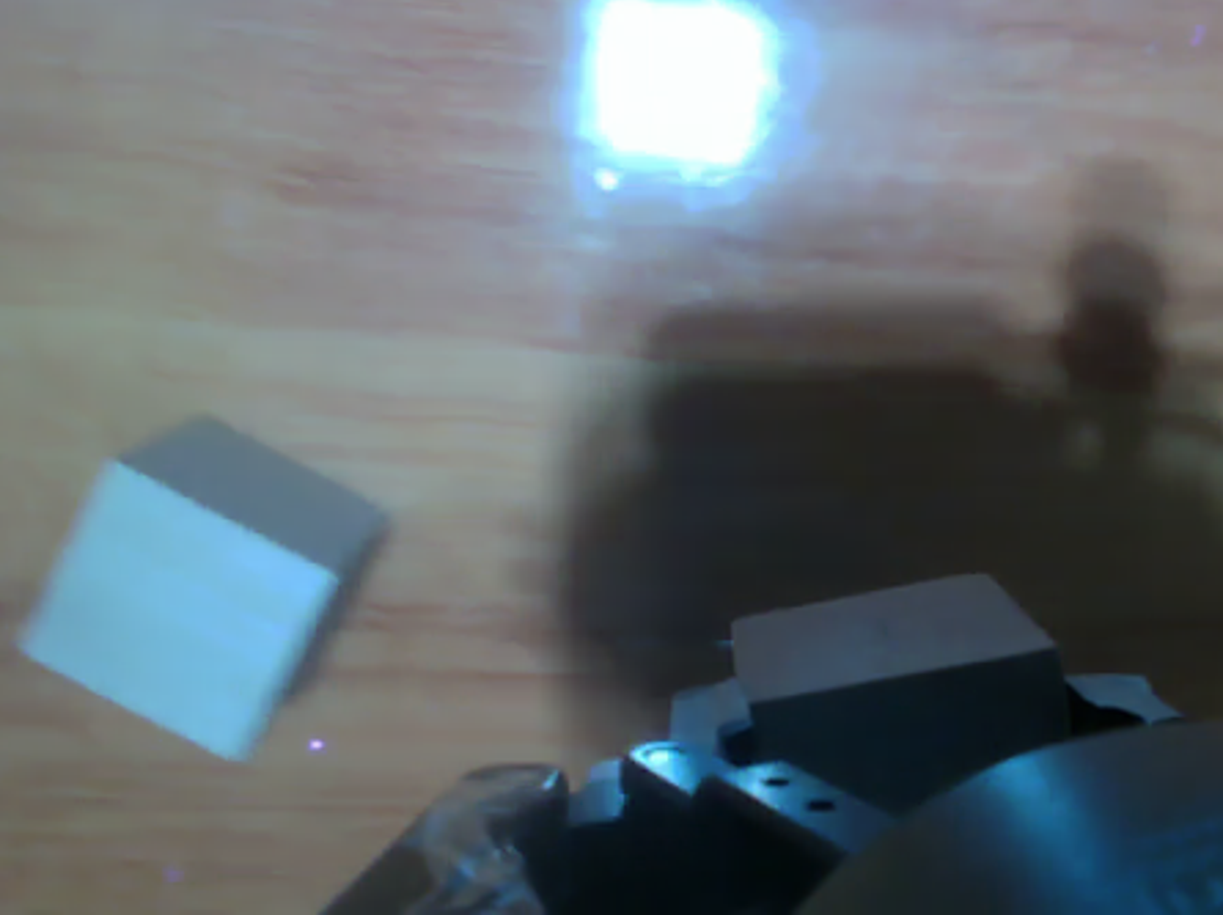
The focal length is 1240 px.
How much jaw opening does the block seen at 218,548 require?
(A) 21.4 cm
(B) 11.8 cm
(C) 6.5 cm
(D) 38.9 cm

C

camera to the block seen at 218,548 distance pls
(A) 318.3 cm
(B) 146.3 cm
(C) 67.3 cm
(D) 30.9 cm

D

